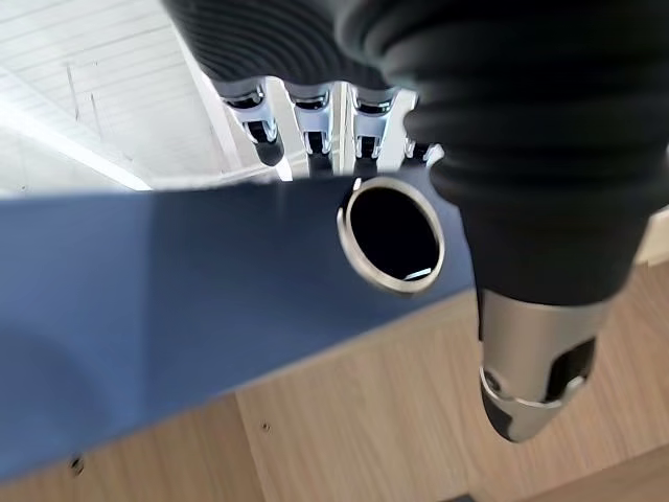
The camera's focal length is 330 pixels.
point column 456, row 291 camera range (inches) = 5.5
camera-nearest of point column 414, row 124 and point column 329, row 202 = point column 414, row 124
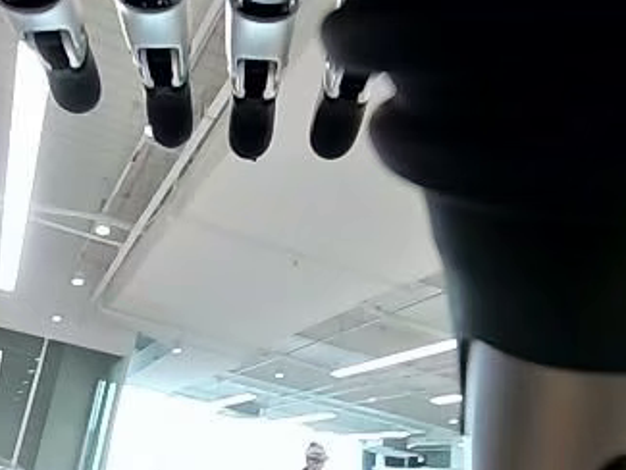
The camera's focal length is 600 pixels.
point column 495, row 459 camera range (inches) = 2.8
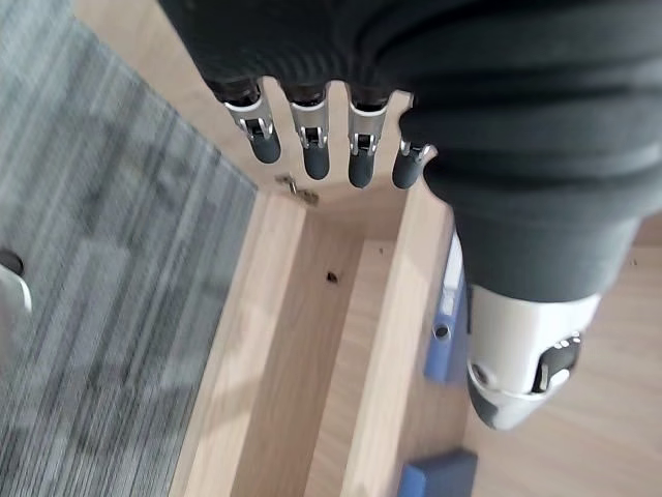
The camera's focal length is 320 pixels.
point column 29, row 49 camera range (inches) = 18.9
